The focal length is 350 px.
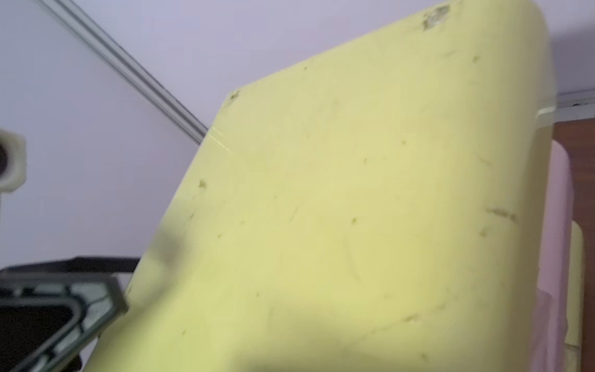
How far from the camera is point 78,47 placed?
681 millimetres

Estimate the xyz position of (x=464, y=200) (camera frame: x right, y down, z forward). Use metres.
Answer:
(0.044, 0.004, 0.088)

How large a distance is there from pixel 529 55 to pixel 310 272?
0.094m

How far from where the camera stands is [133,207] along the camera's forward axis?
0.724 metres

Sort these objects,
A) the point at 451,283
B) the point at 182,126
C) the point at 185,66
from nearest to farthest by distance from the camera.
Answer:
the point at 451,283, the point at 185,66, the point at 182,126

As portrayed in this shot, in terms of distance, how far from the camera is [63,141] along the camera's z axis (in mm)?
658

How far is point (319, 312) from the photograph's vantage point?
9.9cm

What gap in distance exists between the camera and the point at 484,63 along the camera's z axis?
0.358 feet

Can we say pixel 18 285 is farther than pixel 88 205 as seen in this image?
No

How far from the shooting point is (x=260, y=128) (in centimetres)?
18.9

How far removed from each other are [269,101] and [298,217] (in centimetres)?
9.2

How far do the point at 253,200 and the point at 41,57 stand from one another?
0.665m

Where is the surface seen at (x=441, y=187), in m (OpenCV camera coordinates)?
(0.040, 0.001, 0.094)

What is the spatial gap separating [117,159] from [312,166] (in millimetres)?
675

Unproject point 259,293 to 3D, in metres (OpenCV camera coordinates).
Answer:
(-0.012, 0.035, 0.120)

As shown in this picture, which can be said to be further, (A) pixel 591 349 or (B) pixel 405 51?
(A) pixel 591 349

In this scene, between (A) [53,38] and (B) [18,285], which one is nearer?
(B) [18,285]

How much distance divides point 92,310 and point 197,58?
481 millimetres

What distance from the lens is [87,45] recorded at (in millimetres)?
676

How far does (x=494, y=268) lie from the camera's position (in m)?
0.080

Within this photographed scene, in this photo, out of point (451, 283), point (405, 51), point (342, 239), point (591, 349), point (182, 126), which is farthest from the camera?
point (182, 126)

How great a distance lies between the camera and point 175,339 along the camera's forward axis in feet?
0.462

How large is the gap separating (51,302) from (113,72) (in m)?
0.660
